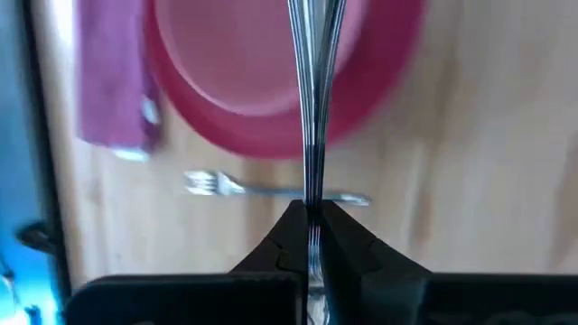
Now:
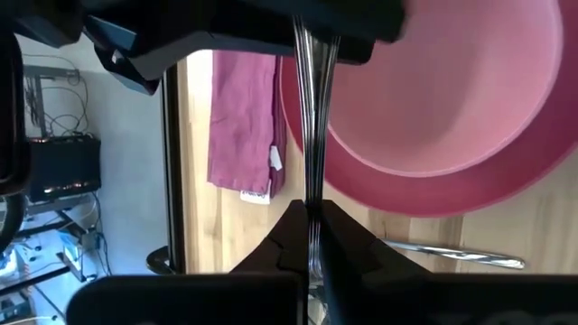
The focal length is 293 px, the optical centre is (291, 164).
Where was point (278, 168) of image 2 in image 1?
[155, 123]
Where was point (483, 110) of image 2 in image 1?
hidden
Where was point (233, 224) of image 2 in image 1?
[114, 187]
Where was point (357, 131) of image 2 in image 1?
[211, 73]
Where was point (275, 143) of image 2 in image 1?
[148, 94]
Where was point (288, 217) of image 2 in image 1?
on the gripper
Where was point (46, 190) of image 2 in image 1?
out of view
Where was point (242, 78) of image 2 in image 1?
[110, 23]
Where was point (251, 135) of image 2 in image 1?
[124, 88]
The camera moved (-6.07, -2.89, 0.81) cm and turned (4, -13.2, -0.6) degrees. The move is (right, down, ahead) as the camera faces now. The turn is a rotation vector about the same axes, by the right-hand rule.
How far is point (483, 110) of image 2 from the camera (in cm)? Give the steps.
Same point in image 1: hidden, so can't triangulate
Depth ≈ 21.3 cm
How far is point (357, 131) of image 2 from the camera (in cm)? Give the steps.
Same point in image 1: (211, 73)
Lens distortion: small
With the camera's turn undone = (211, 73) rotated by (-4, 13.2, 0.6) degrees = (282, 97)
Disparity in x = 282 - 357 = -75 px
Pixels from centre = 282 - 291 = -9 px
Depth = (focal length · move right - pixels from centre · move ahead) / disparity = (293 · (-6.07) - (-9) · 0.81) / (-75) = (-1778.51 - (-7.29)) / (-75) = -1771.22 / (-75) = 23.6 cm
